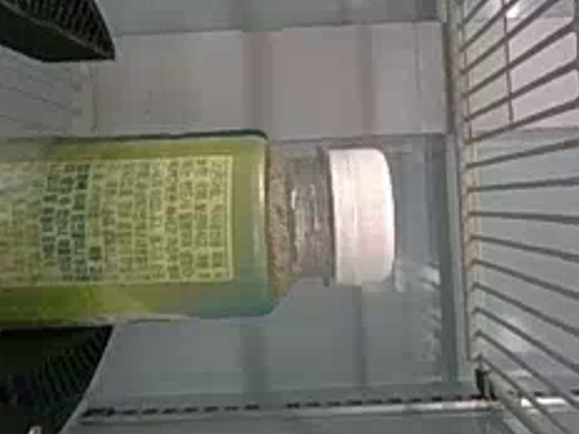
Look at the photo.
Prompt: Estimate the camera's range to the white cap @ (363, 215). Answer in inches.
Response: Its depth is about 5.7 inches.

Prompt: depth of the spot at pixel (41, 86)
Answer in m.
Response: It's about 0.400 meters away.

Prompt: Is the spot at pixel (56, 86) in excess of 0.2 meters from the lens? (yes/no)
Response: Yes

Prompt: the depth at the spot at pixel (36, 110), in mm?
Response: Approximately 402 millimeters.

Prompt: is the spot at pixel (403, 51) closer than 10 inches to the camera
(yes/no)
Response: No

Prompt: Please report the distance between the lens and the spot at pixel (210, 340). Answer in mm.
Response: The depth is 429 millimeters.

